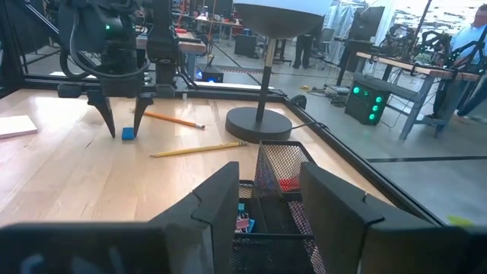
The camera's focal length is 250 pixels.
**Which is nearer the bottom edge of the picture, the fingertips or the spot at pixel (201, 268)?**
the spot at pixel (201, 268)

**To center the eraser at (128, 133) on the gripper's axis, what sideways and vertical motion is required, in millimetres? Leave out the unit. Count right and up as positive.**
(-225, -105)

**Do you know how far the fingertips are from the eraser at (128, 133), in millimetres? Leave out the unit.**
422

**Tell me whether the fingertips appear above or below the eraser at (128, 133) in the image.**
below

